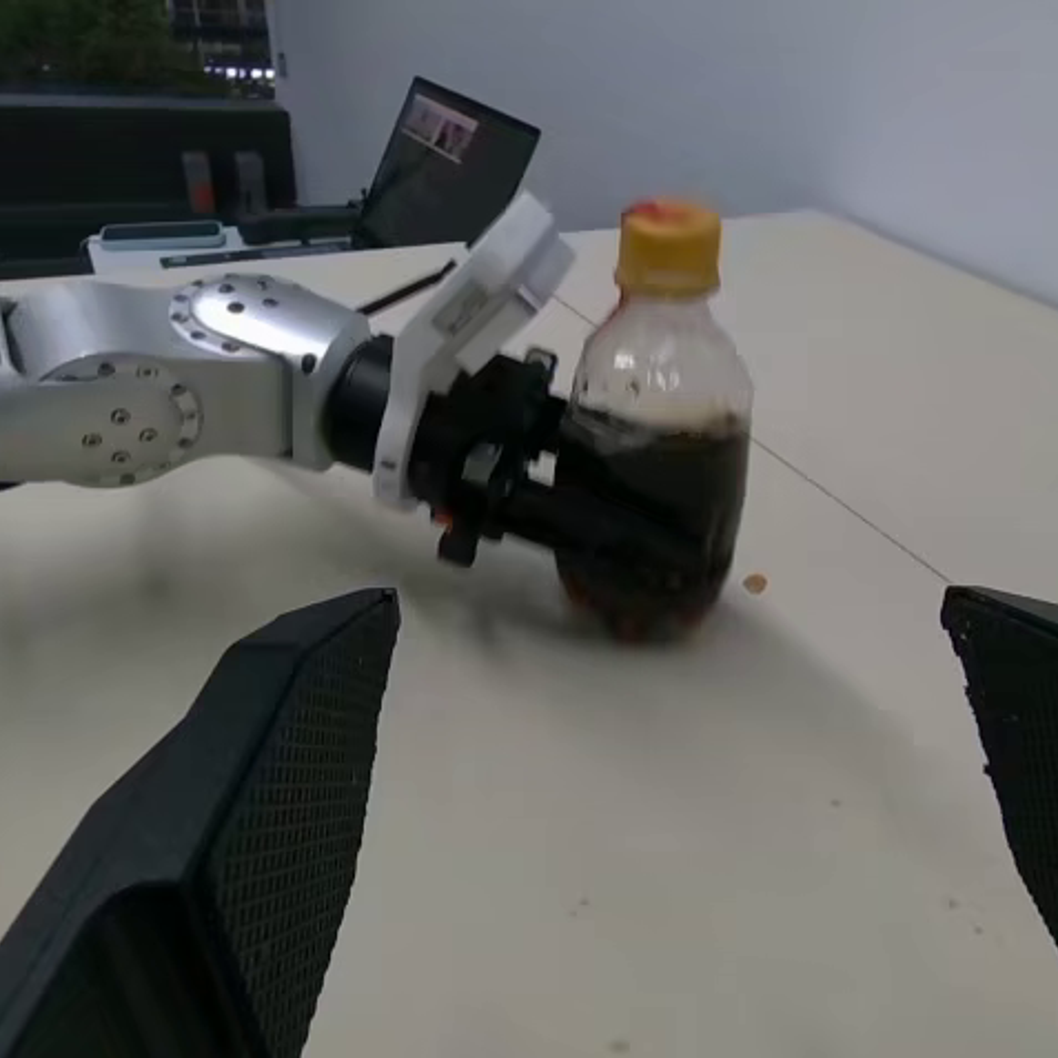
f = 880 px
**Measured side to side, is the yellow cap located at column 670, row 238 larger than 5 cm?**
no

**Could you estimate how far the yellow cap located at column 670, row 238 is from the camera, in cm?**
27.9 cm

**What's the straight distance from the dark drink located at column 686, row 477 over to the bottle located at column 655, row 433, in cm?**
2.0 cm

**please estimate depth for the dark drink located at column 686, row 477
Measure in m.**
0.299 m

